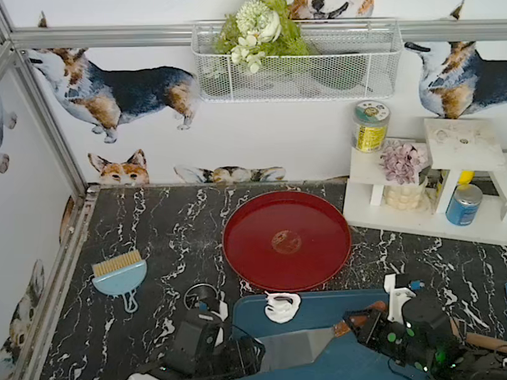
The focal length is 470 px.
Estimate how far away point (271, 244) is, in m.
1.118
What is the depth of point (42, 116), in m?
1.058
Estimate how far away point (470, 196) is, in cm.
109.6
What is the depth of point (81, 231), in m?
1.166
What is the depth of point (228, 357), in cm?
80.4
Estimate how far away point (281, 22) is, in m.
0.789
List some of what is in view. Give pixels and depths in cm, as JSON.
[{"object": "white dough piece", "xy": [281, 307], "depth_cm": 98.8}, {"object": "metal scraper wooden handle", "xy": [281, 352], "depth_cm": 88.8}, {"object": "artificial green white plant", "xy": [259, 27], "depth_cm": 80.1}, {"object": "white tiered shelf stand", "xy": [460, 182], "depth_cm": 108.5}, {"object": "blue bottle yellow cap", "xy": [464, 204], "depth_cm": 107.9}, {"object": "yellow green can", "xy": [370, 119], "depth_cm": 102.7}]
